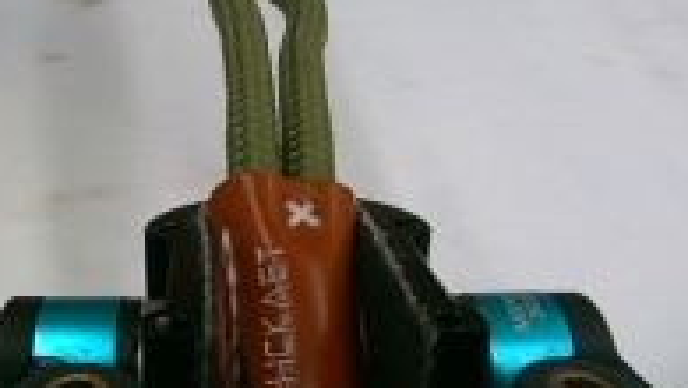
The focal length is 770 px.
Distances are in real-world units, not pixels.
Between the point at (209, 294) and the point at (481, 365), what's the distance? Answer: 30 mm or so.
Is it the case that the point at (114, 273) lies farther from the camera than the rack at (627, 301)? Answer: There isn't a rack in this view.
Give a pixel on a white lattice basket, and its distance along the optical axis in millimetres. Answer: I don't see a white lattice basket.
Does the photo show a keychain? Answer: Yes
